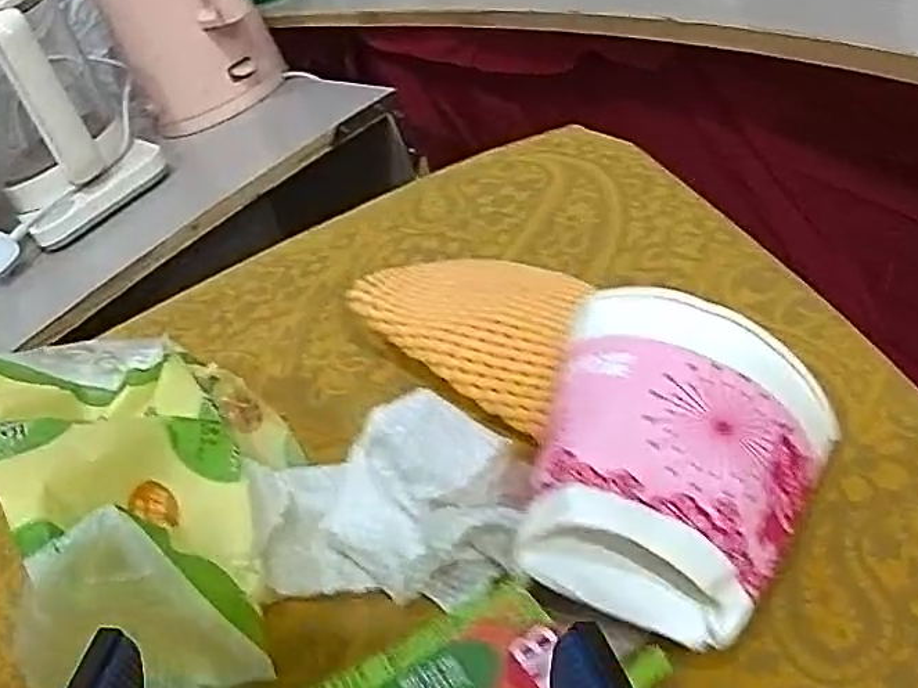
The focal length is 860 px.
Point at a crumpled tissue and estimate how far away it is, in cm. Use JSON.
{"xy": [398, 501], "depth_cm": 24.5}
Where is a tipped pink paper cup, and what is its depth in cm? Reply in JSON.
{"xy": [675, 487], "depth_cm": 20.7}
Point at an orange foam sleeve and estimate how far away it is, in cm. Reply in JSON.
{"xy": [467, 335], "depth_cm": 31.3}
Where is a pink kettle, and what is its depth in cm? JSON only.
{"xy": [176, 10], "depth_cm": 72.4}
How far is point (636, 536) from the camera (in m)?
0.200
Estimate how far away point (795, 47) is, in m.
0.379
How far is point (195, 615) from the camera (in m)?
0.221
